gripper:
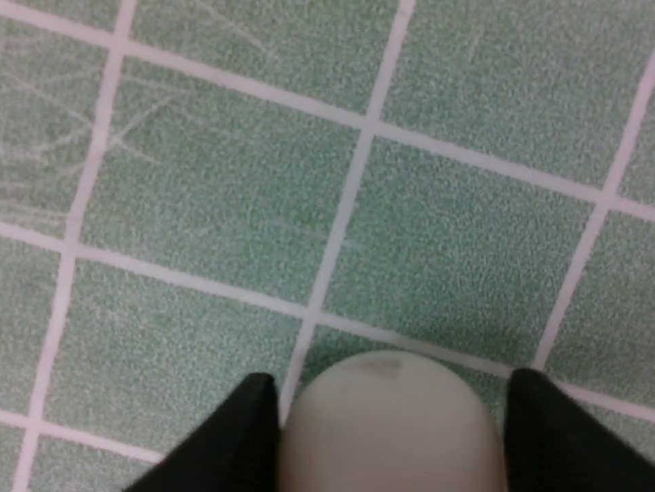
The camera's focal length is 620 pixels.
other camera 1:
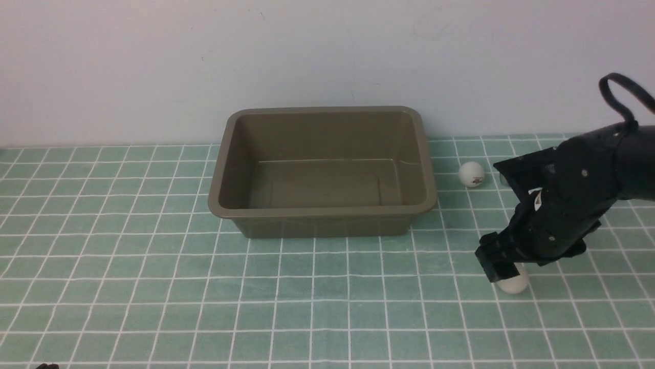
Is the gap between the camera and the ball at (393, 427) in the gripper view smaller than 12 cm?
Yes.
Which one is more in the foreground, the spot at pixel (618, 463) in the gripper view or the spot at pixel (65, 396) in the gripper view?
The spot at pixel (618, 463) in the gripper view.
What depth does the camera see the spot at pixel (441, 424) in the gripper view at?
Approximately 10.0 cm.
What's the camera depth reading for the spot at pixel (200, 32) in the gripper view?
Approximately 11.8 cm.
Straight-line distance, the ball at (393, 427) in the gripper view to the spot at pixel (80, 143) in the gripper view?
Approximately 8.0 cm.
